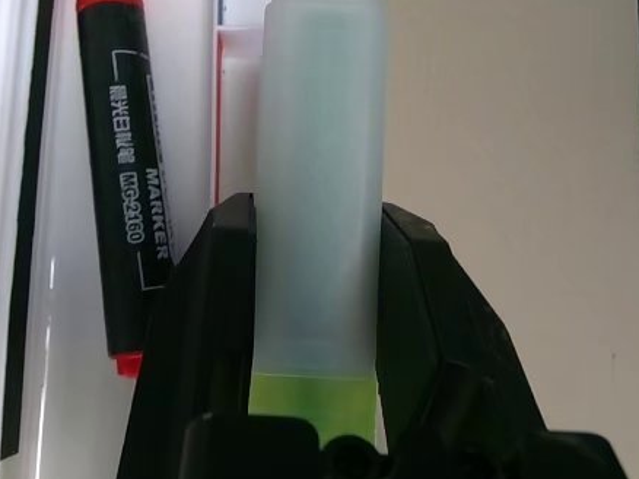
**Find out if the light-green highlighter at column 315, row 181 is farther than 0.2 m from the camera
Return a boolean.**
false

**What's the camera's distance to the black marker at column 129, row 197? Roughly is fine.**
about 0.13 m

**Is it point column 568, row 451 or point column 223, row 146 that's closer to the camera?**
point column 568, row 451

